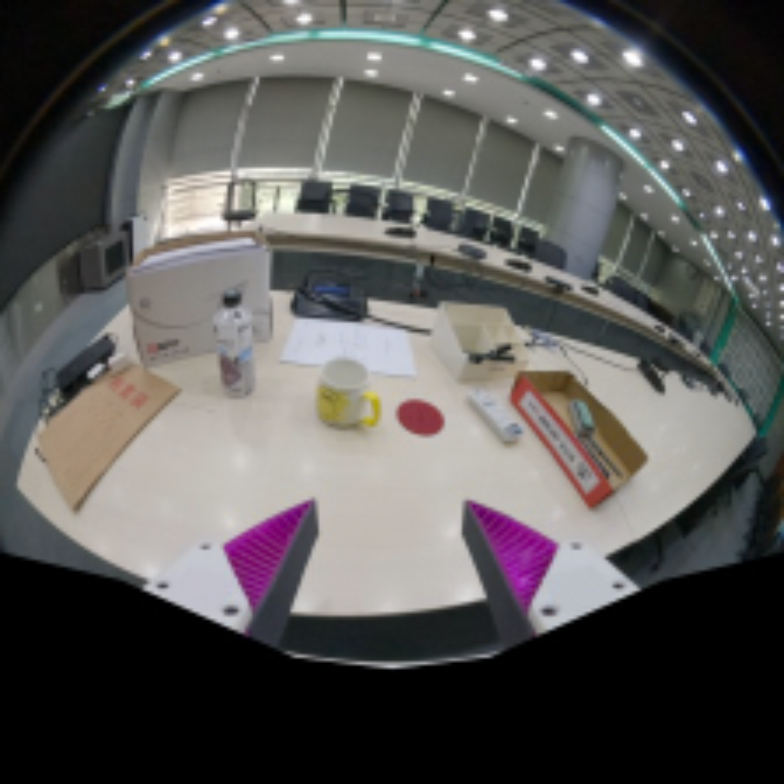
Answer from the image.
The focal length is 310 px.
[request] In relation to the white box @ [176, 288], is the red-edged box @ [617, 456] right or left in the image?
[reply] Right.
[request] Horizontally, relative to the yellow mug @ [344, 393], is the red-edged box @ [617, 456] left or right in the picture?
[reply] Right.
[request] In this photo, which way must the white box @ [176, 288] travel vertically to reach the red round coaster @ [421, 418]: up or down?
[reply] Down.
